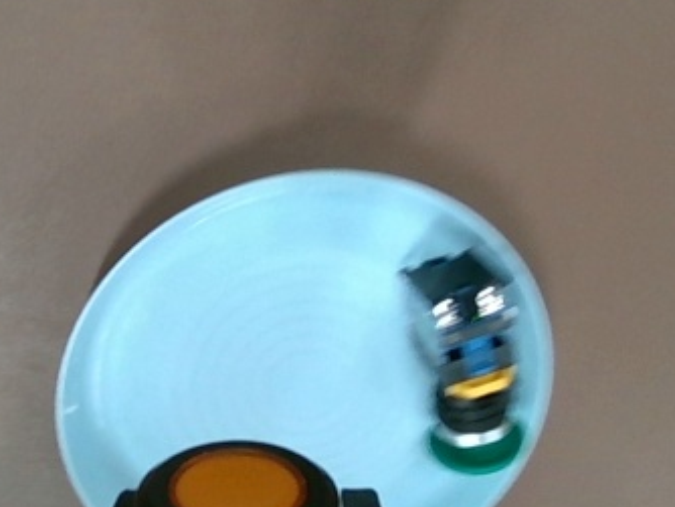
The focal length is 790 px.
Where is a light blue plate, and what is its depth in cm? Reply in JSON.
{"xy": [253, 330], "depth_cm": 29.3}
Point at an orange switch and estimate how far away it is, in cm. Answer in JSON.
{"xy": [241, 493], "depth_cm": 13.0}
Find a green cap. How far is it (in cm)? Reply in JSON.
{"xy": [469, 352], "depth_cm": 26.9}
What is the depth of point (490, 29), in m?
0.27
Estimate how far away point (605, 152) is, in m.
0.29
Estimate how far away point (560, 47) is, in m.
0.27
